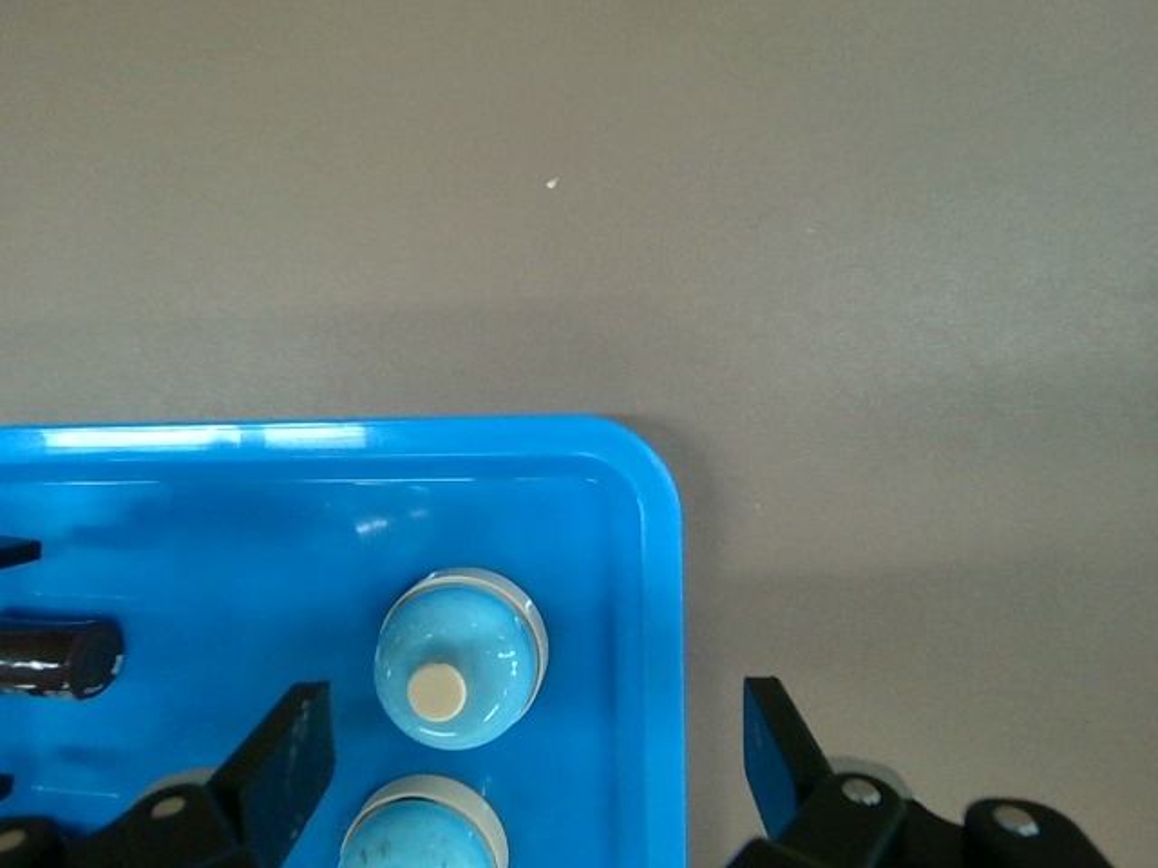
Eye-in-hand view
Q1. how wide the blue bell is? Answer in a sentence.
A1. I'd put it at 6.2 cm.

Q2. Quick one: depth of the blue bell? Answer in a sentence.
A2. I'd say 23.7 cm.

